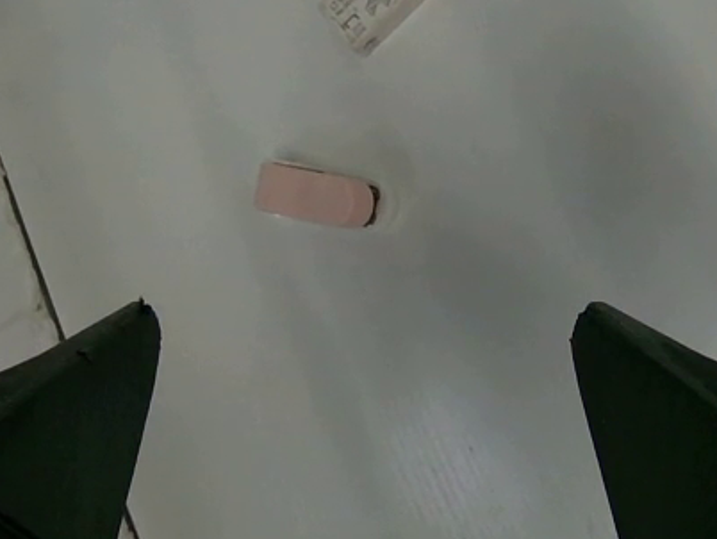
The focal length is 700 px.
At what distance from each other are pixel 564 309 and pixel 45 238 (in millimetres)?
303

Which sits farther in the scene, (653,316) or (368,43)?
(368,43)

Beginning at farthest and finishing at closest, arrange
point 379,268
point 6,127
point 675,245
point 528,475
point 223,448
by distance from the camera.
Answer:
point 6,127
point 223,448
point 379,268
point 528,475
point 675,245

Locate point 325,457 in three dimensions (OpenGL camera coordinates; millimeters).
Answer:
(-16, -90, -346)

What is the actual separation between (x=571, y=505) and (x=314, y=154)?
0.196 metres

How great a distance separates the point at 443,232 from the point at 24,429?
24.0 centimetres

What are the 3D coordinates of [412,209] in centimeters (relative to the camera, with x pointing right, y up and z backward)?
(2.5, 2.8, -32.3)

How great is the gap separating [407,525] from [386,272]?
11.6 centimetres

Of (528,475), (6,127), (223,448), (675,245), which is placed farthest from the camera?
(6,127)

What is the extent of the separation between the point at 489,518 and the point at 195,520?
0.160 m

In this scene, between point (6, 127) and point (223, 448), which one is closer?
point (223, 448)

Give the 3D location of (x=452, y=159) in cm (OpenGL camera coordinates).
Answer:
(4.2, 5.0, -31.4)

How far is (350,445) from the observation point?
0.340m

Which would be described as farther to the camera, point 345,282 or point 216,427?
point 216,427

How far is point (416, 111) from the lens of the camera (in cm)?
32.0

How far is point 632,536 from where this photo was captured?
0.119 meters

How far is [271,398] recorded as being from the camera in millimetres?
358

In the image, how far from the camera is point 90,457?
0.380 feet

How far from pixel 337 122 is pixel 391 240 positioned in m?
0.064

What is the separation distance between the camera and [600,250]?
288 mm

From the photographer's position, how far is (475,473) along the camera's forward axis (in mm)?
315

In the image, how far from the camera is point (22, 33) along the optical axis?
1.400ft

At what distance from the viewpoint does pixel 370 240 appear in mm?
332
